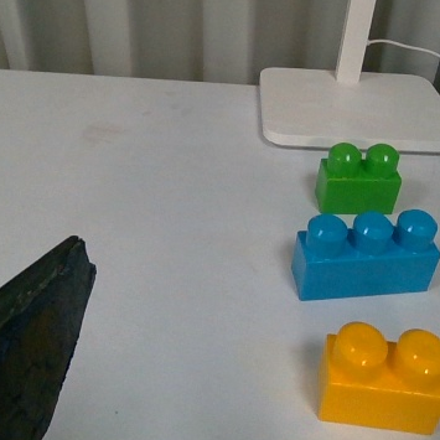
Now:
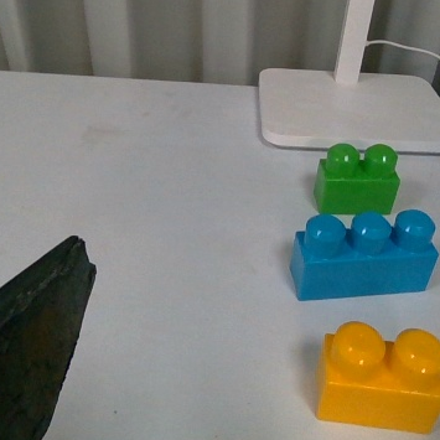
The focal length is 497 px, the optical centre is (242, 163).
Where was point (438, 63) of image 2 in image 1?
[439, 63]
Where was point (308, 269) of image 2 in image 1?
[309, 269]
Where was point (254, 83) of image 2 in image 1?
[255, 82]
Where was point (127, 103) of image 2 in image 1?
[127, 102]
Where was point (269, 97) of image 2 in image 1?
[270, 96]
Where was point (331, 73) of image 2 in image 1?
[332, 73]
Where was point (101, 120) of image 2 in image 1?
[101, 119]
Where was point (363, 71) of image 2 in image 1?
[365, 70]
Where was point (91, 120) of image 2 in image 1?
[91, 119]
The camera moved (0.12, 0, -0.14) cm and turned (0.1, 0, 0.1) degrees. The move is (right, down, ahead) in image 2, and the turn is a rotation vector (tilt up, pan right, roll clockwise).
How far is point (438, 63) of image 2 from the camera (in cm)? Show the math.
Same point in image 1: (439, 63)
Lens distortion: small
With the camera's turn undone = (439, 63) rotated by (-0.1, 0, -0.1) degrees = (439, 64)
Parallax in x = 439 - 438 = 1 px, too small to triangulate
Depth ≈ 66.6 cm
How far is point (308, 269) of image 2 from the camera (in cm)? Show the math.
Same point in image 1: (309, 269)
Lens distortion: small
With the camera's turn undone = (309, 269) rotated by (-0.1, 0, -0.1) degrees = (309, 270)
Parallax in x = 309 - 308 = 1 px, too small to triangulate
Depth ≈ 33.3 cm
